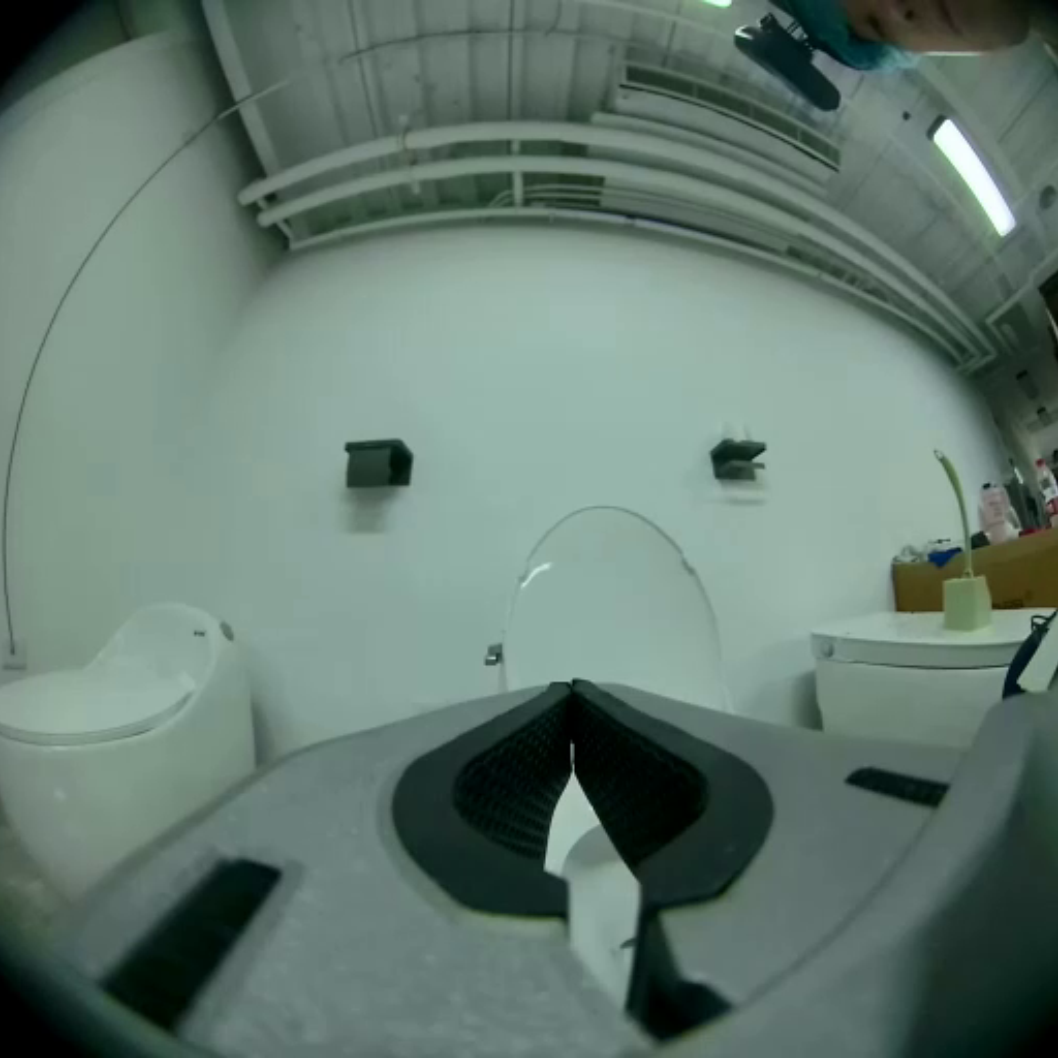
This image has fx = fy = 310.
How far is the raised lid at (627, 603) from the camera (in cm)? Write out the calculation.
Actual span ≈ 34.6 cm
Endpoints: (513, 593), (713, 612)
Span in pixels = √((713 - 513)² + (612 - 593)²) = 201 px
Depth = focal length × actual span / span in pixels = 310 × 34.6 / 201 = 53.4 cm
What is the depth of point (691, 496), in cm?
93.2
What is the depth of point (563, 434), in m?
0.949
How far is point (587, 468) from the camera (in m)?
0.927
